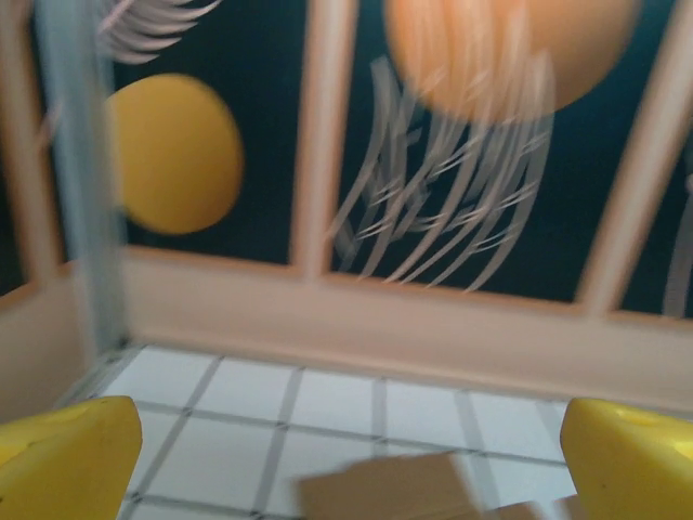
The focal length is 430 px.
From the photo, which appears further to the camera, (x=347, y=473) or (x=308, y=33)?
(x=308, y=33)

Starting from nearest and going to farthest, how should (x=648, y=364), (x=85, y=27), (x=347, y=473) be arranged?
(x=347, y=473), (x=85, y=27), (x=648, y=364)

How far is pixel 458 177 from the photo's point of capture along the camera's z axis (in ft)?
1.553

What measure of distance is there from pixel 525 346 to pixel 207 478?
39.6 cm

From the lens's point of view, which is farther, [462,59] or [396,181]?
[396,181]

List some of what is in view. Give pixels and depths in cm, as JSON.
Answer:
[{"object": "dark painted back wall", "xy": [465, 161], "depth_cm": 46.6}]

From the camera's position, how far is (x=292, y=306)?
0.544 m

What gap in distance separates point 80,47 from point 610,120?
1.802 ft

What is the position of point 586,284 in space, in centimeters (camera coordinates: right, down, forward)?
(28.8, 2.6, 50.6)

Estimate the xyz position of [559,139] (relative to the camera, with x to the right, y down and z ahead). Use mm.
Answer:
(228, -131, 451)

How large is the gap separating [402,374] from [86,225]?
0.416 m

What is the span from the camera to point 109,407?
8.4 centimetres

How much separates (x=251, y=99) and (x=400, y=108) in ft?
0.523

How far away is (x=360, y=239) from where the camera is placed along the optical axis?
1.667ft

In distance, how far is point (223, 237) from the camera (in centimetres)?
52.0

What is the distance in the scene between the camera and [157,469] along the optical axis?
0.371m

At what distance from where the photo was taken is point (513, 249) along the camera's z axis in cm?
49.8

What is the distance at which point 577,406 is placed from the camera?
89 mm
